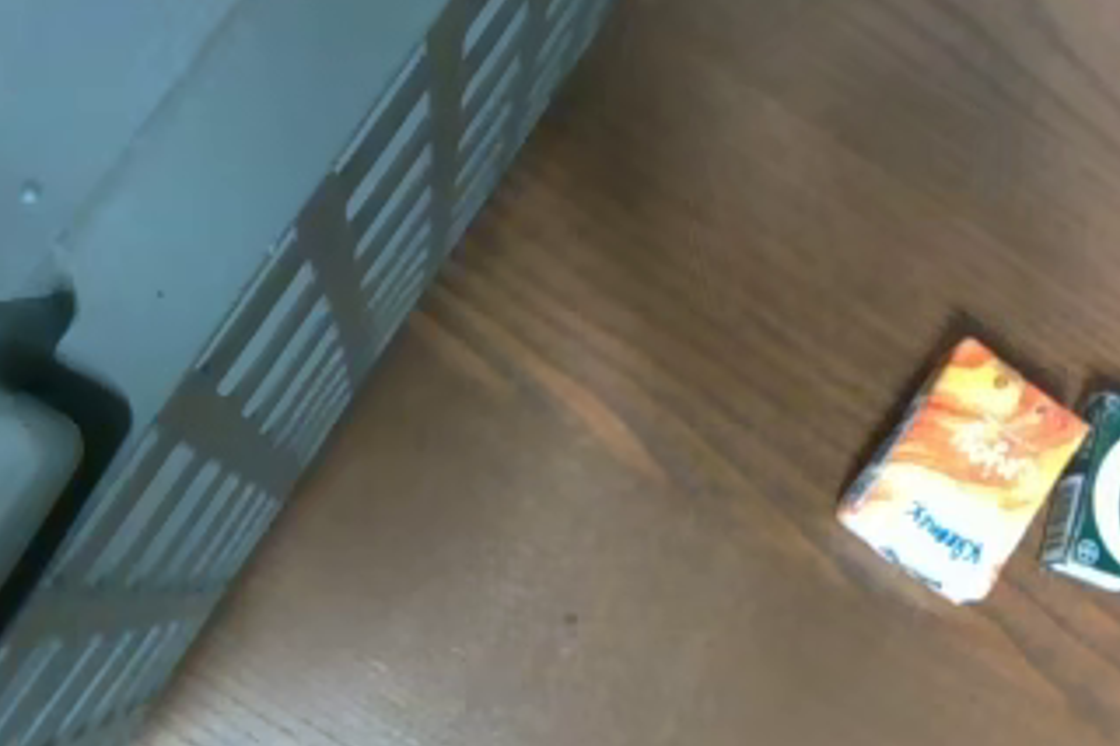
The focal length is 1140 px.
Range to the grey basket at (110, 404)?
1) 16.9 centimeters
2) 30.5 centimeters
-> 1)
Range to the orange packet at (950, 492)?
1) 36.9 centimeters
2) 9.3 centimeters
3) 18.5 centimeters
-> 1)
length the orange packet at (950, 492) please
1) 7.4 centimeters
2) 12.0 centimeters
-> 1)
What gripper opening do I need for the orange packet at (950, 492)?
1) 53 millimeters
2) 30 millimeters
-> 1)
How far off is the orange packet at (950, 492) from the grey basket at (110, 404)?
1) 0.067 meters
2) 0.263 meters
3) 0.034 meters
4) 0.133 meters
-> 2)
